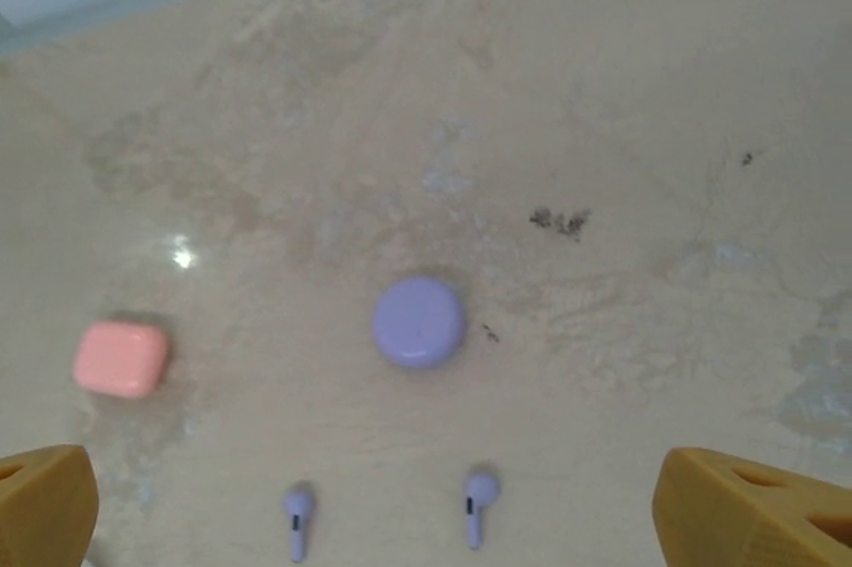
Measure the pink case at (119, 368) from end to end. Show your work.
True size ≈ 4.4 cm
Edges: (115, 394), (128, 322)
Size in the image = sqrt((128 - 115)^2 + (394 - 322)^2) = 73 px
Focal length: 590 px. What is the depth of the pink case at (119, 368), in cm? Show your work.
Depth = focal length * true size / size in the image = 590 * 4.4 / 73 = 35.6 cm
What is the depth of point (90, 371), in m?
0.356
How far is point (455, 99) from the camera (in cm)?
37.9
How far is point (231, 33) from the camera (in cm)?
46.7
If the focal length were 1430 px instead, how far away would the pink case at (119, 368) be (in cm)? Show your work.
Depth = focal length * true size / size in the image = 1430 * 4.4 / 73 = 86.2 cm
